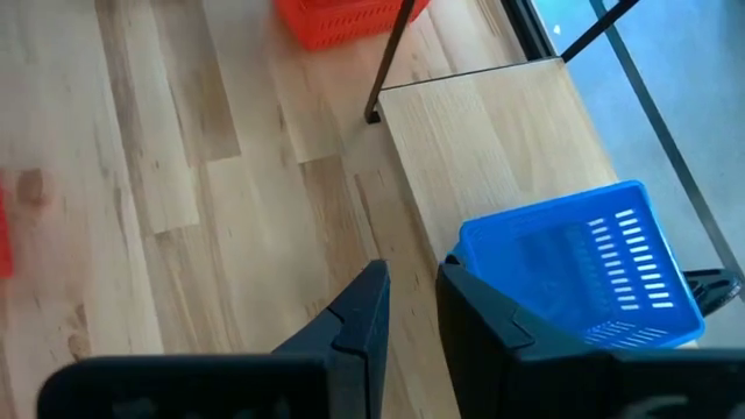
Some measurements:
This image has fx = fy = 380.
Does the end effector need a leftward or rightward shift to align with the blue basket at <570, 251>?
From what I can see, right.
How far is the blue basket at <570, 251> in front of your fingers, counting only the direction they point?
The blue basket at <570, 251>: 199 millimeters.
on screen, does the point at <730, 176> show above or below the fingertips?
The point at <730, 176> appears above the fingertips in the photo.
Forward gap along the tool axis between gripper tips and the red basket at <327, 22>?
Approx. 276 millimeters.
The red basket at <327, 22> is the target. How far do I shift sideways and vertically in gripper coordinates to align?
You'd move 57 millimeters left and 95 millimeters up.
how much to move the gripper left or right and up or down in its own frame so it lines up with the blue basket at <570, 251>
Shift 156 millimeters right and 93 millimeters down.
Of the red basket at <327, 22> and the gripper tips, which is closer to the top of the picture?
The red basket at <327, 22> is nearer the top of the picture than the gripper tips.
